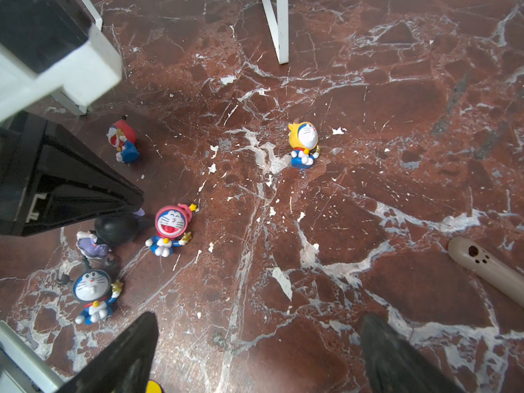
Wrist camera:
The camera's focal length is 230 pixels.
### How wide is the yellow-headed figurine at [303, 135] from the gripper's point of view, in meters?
About 0.025 m

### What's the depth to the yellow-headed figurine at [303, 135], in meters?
About 0.219 m

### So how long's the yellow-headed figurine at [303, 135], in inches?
About 1.7 in

